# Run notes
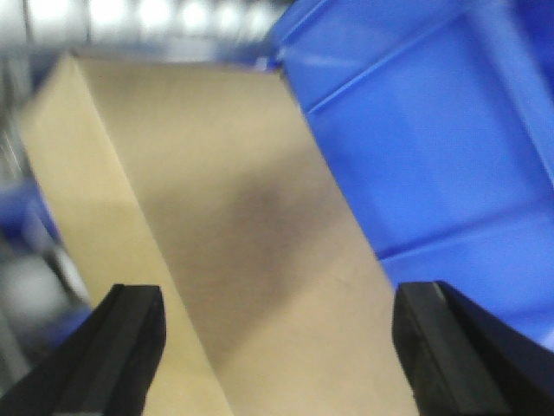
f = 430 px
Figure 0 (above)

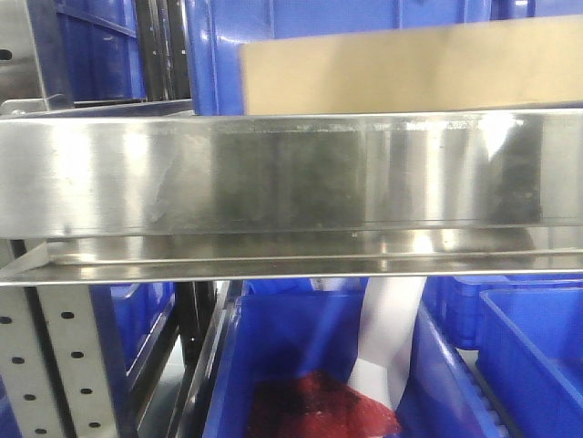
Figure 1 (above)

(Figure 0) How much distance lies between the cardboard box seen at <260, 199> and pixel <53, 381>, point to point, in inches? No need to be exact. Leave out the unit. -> 8
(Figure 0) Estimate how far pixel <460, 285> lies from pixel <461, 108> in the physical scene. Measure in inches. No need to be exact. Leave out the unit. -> 5
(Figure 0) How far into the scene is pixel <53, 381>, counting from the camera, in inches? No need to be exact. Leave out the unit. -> 3
